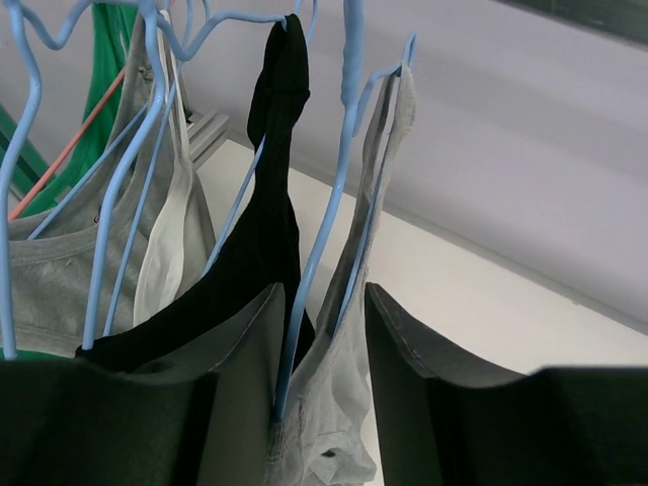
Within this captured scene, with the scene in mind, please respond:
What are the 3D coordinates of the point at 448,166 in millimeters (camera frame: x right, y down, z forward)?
(175, -116, 560)

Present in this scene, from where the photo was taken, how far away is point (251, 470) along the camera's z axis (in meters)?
0.092

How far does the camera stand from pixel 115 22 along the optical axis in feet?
0.945

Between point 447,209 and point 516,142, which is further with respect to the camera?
point 447,209

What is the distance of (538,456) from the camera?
34 mm

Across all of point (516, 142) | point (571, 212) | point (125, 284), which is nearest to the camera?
point (125, 284)

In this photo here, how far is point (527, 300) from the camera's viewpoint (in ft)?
1.926

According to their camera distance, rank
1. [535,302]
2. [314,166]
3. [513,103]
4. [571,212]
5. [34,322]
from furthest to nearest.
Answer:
[314,166], [535,302], [571,212], [513,103], [34,322]

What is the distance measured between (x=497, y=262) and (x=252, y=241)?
0.465 m

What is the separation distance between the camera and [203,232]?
0.344m

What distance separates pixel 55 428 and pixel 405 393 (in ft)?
0.186

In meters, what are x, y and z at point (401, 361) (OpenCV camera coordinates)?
(0.015, 0.023, 0.079)

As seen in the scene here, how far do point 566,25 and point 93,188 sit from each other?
44.0cm

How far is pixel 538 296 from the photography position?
1.942ft

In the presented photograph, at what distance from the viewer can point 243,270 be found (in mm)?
281

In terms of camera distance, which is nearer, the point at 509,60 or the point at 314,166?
the point at 509,60

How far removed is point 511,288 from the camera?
1.952 ft

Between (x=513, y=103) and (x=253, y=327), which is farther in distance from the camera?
(x=513, y=103)

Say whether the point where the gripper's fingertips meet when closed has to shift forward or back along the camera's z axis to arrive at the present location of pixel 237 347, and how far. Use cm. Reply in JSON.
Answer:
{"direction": "back", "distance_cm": 6.3}

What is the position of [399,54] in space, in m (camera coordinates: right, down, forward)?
(0.089, -0.234, 0.473)

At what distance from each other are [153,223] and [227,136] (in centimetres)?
42.0

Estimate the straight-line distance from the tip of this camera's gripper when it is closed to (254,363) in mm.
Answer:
59

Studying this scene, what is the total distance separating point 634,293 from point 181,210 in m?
0.622

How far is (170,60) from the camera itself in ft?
0.947

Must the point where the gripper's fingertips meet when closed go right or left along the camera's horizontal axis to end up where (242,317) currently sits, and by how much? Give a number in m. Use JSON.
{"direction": "left", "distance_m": 0.021}

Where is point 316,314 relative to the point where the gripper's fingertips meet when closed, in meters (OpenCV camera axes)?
(-0.011, 0.073, 0.393)

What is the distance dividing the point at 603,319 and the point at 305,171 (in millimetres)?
519
